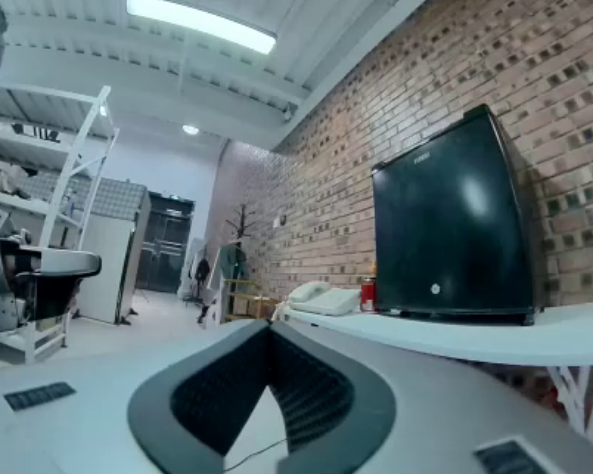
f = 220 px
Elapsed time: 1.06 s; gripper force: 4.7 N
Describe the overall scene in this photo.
This is an indoor room with a brick wall on the right, a white ceiling and bright overhead lights. A black appliance sits on a white table by the wall, while white shelving and a dark chair are on the left. A coat stand and a dark door can be seen toward the back, and the gripper fills the bottom of the view.

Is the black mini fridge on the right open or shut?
The mini fridge is shut.

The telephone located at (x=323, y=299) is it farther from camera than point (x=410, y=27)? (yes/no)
no

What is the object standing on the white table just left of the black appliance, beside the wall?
It is a red can.

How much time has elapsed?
1.06 s

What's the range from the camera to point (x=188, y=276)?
About 558 centimetres from the camera.

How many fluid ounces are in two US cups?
There are 16 US fluid ounces in two US cups.

